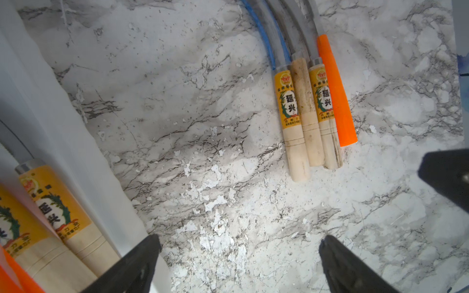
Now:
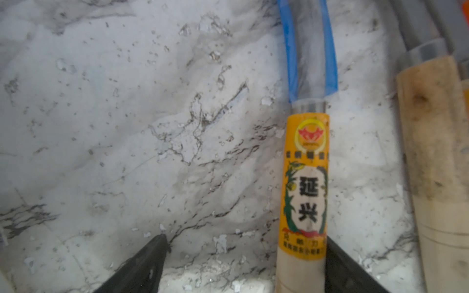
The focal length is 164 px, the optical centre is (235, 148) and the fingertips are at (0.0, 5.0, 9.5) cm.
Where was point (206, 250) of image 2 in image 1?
[206, 134]
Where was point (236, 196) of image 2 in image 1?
[222, 108]
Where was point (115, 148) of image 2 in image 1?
[160, 75]
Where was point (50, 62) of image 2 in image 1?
[124, 23]
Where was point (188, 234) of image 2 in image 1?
[197, 124]
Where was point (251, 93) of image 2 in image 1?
[231, 59]
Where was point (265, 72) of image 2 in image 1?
[238, 51]
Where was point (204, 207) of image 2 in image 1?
[206, 112]
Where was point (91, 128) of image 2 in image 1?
[146, 63]
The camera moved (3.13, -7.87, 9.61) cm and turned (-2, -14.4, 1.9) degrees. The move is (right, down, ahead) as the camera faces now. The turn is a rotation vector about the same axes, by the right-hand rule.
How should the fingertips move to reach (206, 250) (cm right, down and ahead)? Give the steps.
Match in image 1: (206, 134)
Lens distortion: small
With the camera's turn undone = (206, 134) rotated by (2, 14.4, -1.9) degrees = (247, 129)
Parallax in y = 129 - 250 = -121 px
Pixels from centre = 129 - 148 = -19 px
Depth = (focal length × move down - pixels from centre × move ahead) / parallax = (164 × (-7.87) - (-19) × 9.61) / (-121) = (-1290.68 - (-182.59)) / (-121) = -1108.09 / (-121) = 9.2 cm
Right of the camera ≈ -1.6 cm
Down from the camera ≈ 5.3 cm
From the fingertips = (right, down, depth) - fingertips = (-1.6, 5.3, 9.2) - (0.0, 5.0, 9.5) = (-1.6, 0.3, -0.3) cm
Between the fingers? yes
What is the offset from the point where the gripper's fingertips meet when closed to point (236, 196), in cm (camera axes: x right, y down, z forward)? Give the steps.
Match in image 1: (222, 108)
Lens distortion: small, but non-square pixels can throw off triangulation
Depth by eye ≈ 9.6 cm
Right of the camera ≈ 0.0 cm
Down from the camera ≈ 2.6 cm
From the fingertips = (right, down, depth) - fingertips = (0.0, 2.6, 9.6) - (0.0, 5.0, 9.5) = (0.0, -2.4, 0.1) cm
Between the fingers? no
